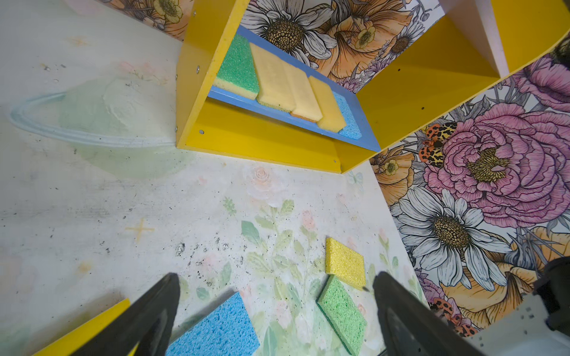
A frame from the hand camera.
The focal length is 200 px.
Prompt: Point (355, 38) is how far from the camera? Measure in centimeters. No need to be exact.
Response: 60 cm

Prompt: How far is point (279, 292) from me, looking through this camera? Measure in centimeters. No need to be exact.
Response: 36 cm

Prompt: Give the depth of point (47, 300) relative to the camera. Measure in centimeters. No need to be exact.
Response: 21 cm

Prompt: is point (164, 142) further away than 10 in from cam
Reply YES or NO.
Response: YES

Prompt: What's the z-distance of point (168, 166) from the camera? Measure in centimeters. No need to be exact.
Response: 34 cm

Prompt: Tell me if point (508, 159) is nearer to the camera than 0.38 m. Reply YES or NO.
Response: NO

